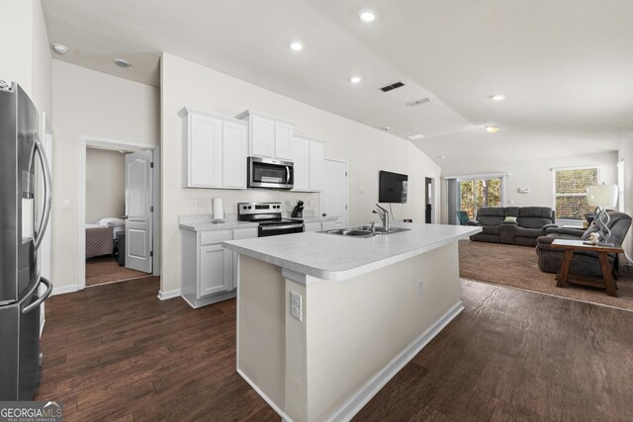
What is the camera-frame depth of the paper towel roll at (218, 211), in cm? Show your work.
Edge pixels: (217, 197), (218, 223)
Physical size across the line of sight ≈ 32.2 cm
Apparent size = sqrt((218 - 217)^2 + (223 - 197)^2) = 26 px
Focal length ≈ 270 px
Depth = focal length * physical size / apparent size = 270 * 32.2 / 26 = 334.4 cm
